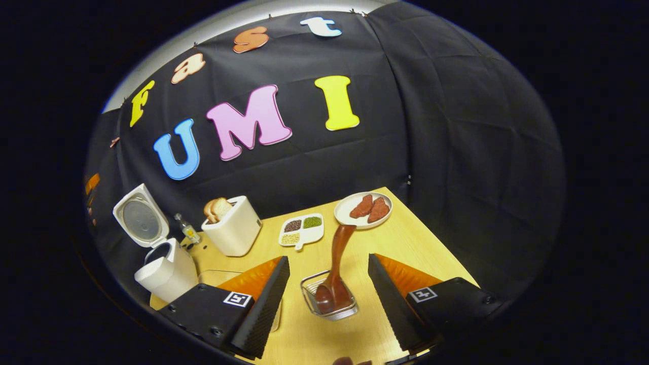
From the viewpoint, the spot at pixel (217, 96) is farther than the spoon located at (334, 284) by approximately 29.8 centimetres.
From the viewpoint, the spot at pixel (271, 199) is farther than the spot at pixel (281, 109) by approximately 15.0 centimetres.
From the viewpoint, the spot at pixel (248, 181) is farther than the spot at pixel (302, 275) by approximately 35.8 centimetres.
Looking through the camera, the spot at pixel (290, 153) is about 70.5 centimetres away.
Relative to the camera, the spot at pixel (356, 178) sits at a depth of 82.3 centimetres.
The spot at pixel (248, 181) and the spoon located at (334, 284) are 65.8 centimetres apart.
